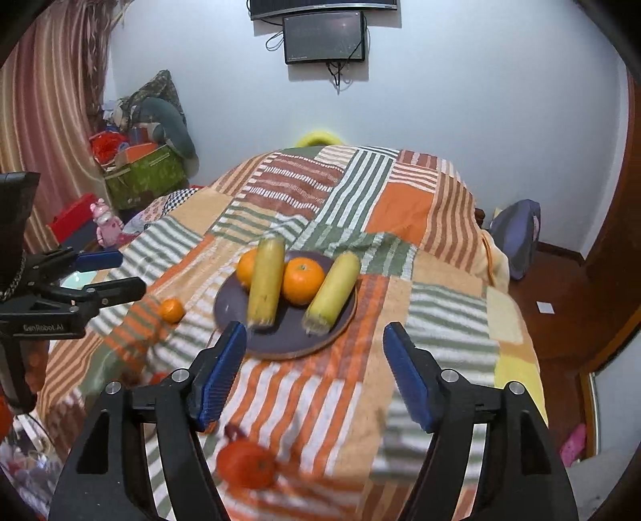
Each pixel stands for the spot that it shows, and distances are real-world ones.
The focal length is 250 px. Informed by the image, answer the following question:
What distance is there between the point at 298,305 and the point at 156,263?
29.4 cm

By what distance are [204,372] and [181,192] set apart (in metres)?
1.017

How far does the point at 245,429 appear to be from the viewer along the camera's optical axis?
196 mm

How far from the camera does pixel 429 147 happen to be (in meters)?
1.102

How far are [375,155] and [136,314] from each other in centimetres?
64.0

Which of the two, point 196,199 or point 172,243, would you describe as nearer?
point 172,243

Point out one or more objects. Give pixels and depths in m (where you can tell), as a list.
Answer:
- dark round plate [280, 336]: 0.292 m
- red tomato-like fruit [246, 465]: 0.141 m
- wall screen [324, 38]

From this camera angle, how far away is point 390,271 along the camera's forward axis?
360 millimetres

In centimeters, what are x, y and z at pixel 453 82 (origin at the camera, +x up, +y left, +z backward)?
(90.3, -69.4, -82.0)

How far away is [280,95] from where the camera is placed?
1.107 meters

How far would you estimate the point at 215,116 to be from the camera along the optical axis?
1.244 m

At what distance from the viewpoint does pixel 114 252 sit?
19.0 cm

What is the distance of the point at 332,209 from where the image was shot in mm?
501

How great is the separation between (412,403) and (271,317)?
228 millimetres

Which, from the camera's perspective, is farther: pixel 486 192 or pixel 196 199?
pixel 486 192

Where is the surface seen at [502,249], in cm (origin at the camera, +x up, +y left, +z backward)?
(8.8, -101.7, -104.2)

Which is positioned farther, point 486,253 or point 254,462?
point 486,253

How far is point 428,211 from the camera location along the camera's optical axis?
1.501ft
